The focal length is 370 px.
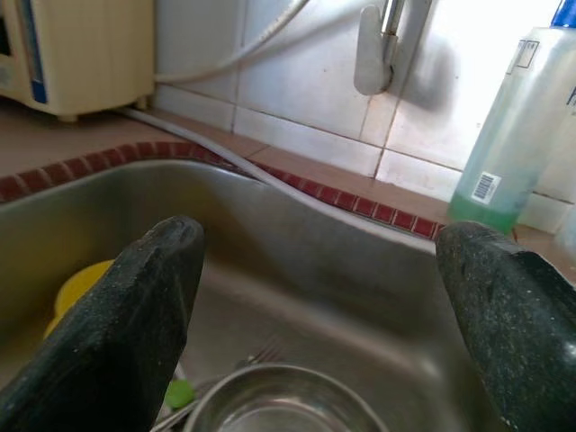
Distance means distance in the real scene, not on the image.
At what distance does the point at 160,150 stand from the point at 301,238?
0.598ft

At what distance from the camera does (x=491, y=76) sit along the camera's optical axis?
0.349 m

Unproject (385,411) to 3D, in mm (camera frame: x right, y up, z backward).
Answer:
(90, -188, -334)

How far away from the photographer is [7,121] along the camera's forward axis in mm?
373

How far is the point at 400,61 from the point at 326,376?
12.84 inches

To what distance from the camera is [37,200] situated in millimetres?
288

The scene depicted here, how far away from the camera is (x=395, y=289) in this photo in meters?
0.359

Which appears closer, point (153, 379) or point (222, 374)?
point (153, 379)

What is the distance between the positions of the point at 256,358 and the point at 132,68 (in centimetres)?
35.6

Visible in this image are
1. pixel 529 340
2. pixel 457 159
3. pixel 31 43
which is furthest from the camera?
pixel 457 159

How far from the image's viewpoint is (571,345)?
0.183 ft

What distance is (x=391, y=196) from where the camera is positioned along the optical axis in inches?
15.41

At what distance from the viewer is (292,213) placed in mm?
374

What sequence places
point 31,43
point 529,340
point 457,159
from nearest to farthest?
point 529,340
point 31,43
point 457,159

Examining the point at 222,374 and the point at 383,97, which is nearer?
the point at 222,374

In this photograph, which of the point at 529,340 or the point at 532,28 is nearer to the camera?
the point at 529,340

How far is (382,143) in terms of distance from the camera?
41.1 centimetres

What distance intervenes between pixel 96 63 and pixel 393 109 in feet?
1.040

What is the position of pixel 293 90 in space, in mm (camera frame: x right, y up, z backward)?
(6, 142, -425)

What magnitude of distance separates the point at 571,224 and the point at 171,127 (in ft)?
1.383

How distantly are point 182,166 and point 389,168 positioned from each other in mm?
235

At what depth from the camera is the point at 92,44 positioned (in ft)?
1.170

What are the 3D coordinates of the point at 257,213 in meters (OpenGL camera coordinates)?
(-0.034, -0.003, -0.391)
